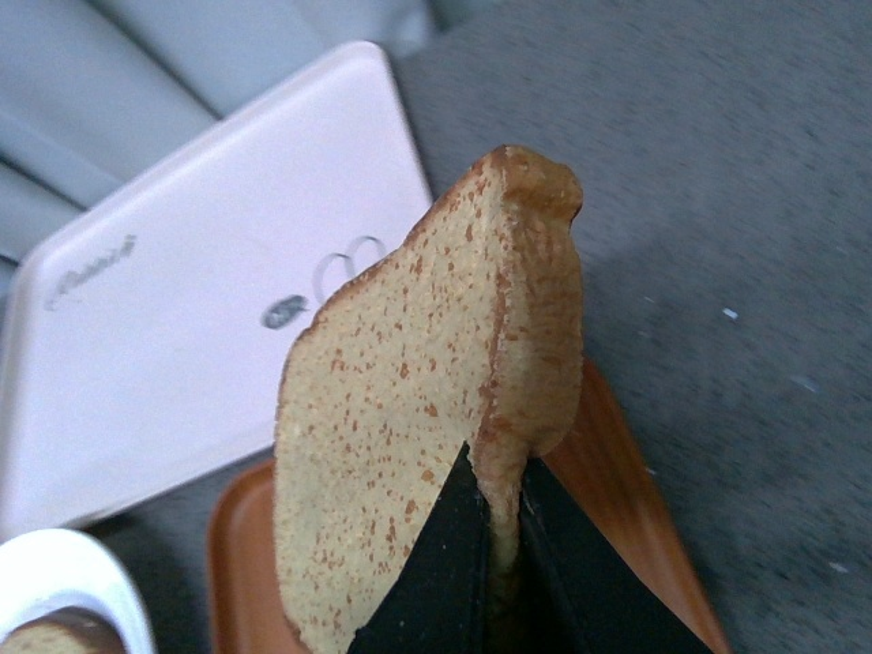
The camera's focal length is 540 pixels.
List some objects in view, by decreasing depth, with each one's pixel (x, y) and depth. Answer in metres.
- white tray: [147, 341], 0.380 m
- brown tray: [600, 462], 0.223 m

